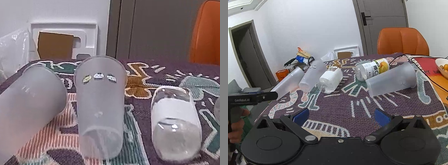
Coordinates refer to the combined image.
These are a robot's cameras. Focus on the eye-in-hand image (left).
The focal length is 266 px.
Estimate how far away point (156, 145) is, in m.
0.341
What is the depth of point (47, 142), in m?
0.343
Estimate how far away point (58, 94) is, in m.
0.356
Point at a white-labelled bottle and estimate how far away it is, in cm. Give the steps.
Pixel: (175, 124)
Edge pixels: (151, 125), (200, 123)
Size in the image = √((200 − 151)² + (125 − 123)²) = 49 px
Real size ≈ 6.4 cm
Depth = focal length × real size / size in the image = 266 × 6.4 / 49 = 34.7 cm
